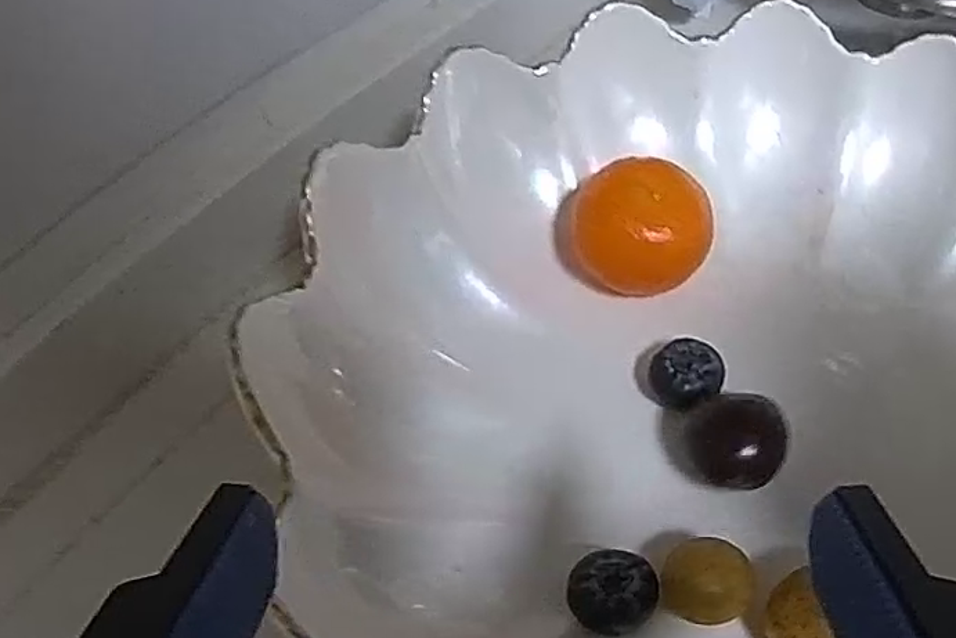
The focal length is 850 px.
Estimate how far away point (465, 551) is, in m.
0.20
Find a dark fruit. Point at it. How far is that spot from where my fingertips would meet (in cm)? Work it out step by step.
Where the fingertips would meet: at (541, 490), depth: about 13.1 cm
Dark fruit: at (609, 590), depth: about 19.1 cm
Forward = object depth - fingertip depth = 19.1 - 13.1 = 6.0 cm
Right of the fingertips: about 1.6 cm
Down from the fingertips: about 4.1 cm
Distance = sqrt(forward^2 + right^2 + down^2) = sqrt(6.0^2 + 1.6^2 + 4.1^2) = 7.4 cm
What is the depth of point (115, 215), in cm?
24.5
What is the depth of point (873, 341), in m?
0.26
